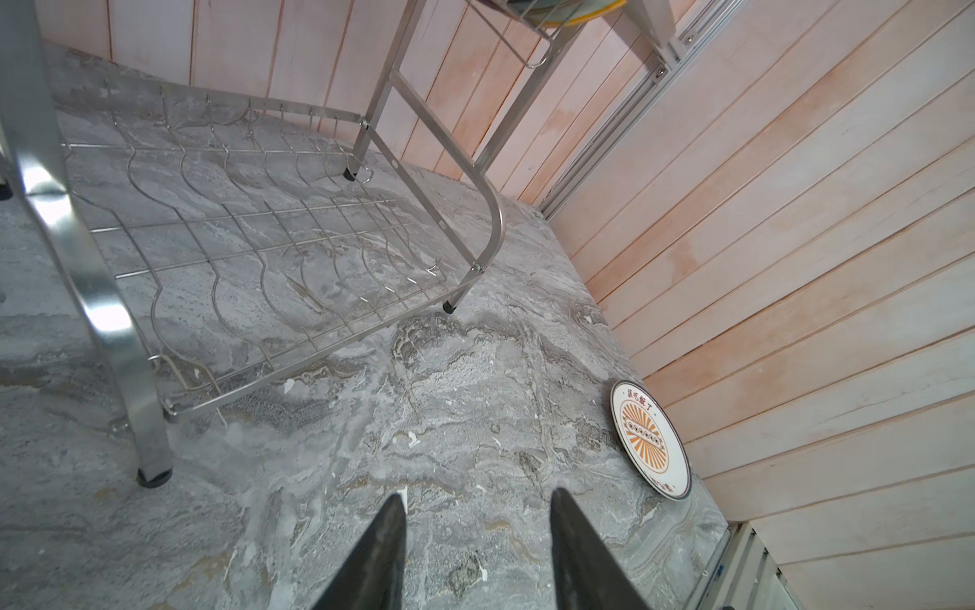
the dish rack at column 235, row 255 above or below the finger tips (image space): above
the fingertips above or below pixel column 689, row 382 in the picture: below
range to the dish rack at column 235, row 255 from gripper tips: 329 millimeters
